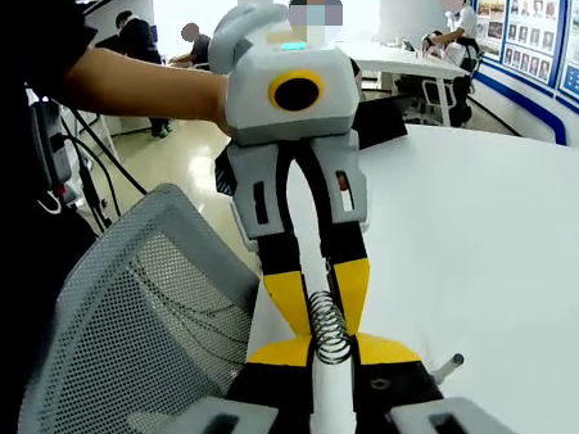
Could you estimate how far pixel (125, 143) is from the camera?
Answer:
about 120.5 inches
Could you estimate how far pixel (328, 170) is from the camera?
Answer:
about 6.3 inches
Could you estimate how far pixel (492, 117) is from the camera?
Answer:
about 107.9 inches
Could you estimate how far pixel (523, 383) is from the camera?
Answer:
about 6.5 inches
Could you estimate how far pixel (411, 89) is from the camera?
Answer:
about 81.7 inches
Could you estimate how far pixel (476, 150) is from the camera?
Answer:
about 21.3 inches
